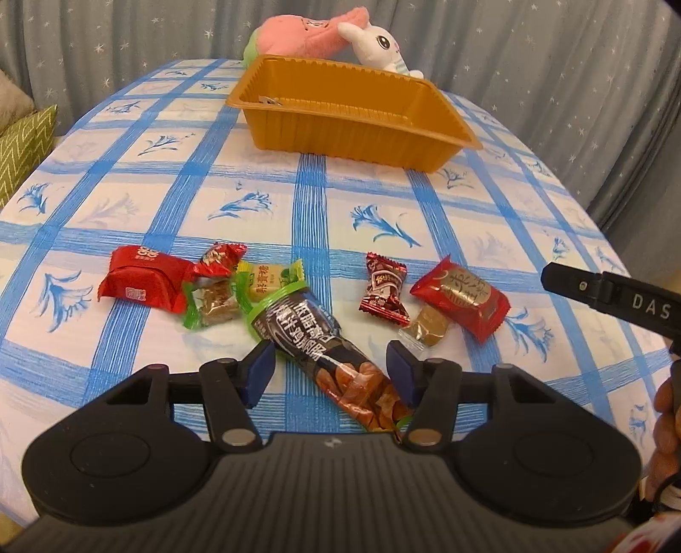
- distant one of the green-ended candy at pixel (211, 303), the dark red candy at pixel (383, 289): the dark red candy
- distant one of the red packet at pixel (143, 283), the blue-checked tablecloth at pixel (297, 203): the blue-checked tablecloth
- distant one of the pink plush at pixel (306, 34), the yellow-green candy at pixel (268, 278): the pink plush
- distant one of the empty gold tray at pixel (353, 132), the long dark snack pack at pixel (323, 353): the empty gold tray
- distant one of the spot at (387, 388), the spot at (256, 70): the spot at (256, 70)
